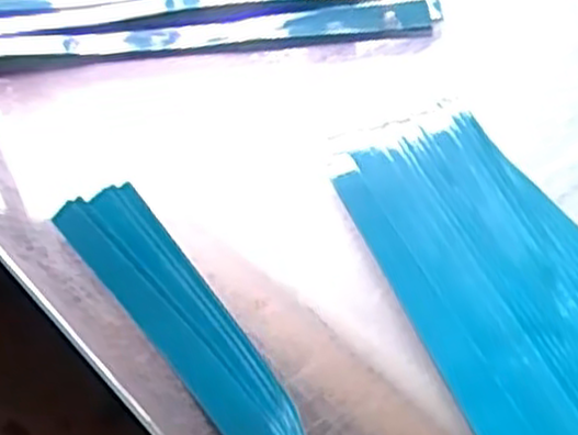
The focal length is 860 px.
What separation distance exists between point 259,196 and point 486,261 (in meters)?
0.243

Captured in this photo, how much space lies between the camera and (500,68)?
595mm

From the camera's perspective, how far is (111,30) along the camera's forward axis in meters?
0.567

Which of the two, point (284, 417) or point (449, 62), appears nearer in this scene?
point (284, 417)

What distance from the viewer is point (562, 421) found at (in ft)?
1.116

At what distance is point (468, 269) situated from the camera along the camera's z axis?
0.403m

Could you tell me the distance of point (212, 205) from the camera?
63.5 cm

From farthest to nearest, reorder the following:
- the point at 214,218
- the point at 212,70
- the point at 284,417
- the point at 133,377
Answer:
the point at 214,218, the point at 212,70, the point at 133,377, the point at 284,417

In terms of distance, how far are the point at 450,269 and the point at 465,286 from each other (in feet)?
0.040

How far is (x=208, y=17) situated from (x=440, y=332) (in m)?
0.283

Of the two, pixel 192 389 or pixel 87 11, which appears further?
pixel 87 11

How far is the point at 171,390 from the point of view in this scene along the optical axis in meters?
0.370

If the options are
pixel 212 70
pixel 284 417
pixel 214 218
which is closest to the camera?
pixel 284 417

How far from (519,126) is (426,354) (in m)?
0.278

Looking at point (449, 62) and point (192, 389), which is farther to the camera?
point (449, 62)

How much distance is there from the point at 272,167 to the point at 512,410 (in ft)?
0.994

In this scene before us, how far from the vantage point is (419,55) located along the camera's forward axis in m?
0.561

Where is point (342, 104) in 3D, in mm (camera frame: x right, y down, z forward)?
(36, -75, 580)

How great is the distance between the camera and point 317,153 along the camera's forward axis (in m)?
0.612

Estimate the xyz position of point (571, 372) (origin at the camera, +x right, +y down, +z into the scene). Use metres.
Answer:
(0.120, 0.066, 0.357)

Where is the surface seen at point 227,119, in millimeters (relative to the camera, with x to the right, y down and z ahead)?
(-41, -65, 580)

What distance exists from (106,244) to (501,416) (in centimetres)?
20.7

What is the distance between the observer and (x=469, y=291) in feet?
1.294
